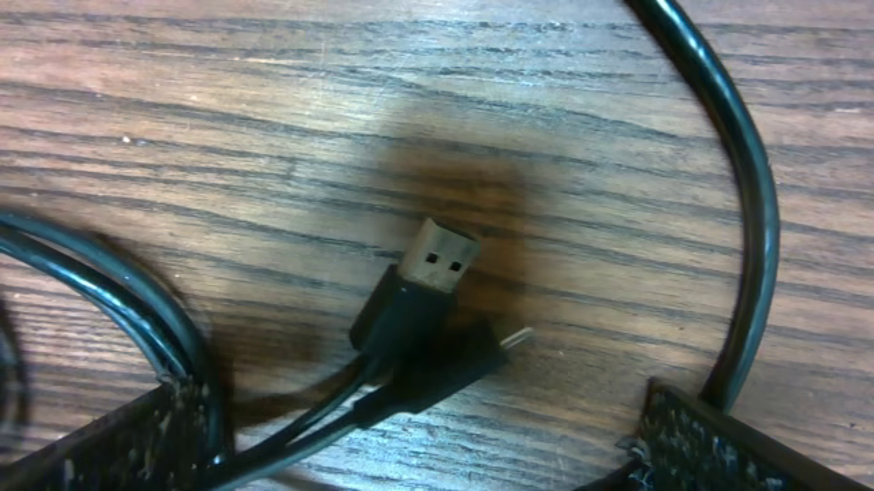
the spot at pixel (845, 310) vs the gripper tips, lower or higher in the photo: higher
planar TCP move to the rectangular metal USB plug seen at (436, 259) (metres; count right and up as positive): (+0.00, +0.03)
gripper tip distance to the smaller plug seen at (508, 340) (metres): 0.02
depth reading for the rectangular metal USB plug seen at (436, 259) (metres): 0.09
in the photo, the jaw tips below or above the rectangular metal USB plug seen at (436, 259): below
